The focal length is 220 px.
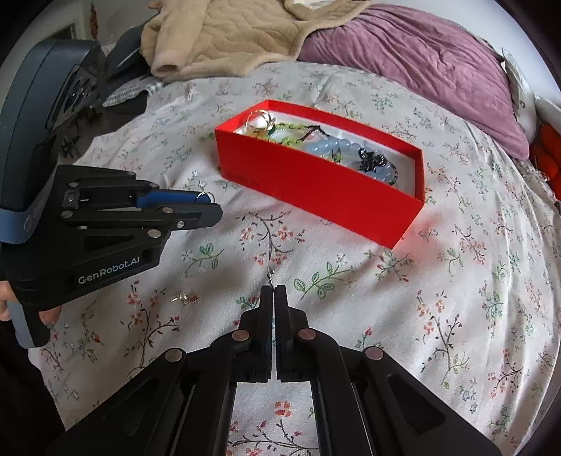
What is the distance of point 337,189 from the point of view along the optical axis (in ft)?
0.50

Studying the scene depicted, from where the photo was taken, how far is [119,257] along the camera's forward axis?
7.5cm

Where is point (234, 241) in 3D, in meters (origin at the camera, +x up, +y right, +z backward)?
(-0.003, -0.031, -0.167)

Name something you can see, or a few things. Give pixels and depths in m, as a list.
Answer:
- thin silver earring [270, 275]: 0.153 m

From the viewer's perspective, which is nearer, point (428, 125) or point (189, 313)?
point (189, 313)

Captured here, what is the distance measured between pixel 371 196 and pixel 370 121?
0.23 metres

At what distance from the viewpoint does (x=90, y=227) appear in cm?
7.5

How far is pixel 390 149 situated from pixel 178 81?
2.189ft

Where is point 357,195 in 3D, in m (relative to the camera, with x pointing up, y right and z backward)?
(0.031, 0.060, -0.147)

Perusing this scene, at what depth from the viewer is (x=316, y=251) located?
0.16 m

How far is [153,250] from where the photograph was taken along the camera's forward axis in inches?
3.64

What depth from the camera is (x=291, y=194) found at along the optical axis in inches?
7.12

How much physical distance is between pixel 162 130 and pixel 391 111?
397mm

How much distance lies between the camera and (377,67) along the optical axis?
0.41m

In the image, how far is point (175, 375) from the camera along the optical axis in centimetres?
5.4

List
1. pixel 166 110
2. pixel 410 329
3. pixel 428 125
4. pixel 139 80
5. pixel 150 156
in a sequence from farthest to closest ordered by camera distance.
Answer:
pixel 139 80
pixel 166 110
pixel 428 125
pixel 150 156
pixel 410 329

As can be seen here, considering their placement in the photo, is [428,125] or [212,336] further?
[428,125]

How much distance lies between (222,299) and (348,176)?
12.2 centimetres
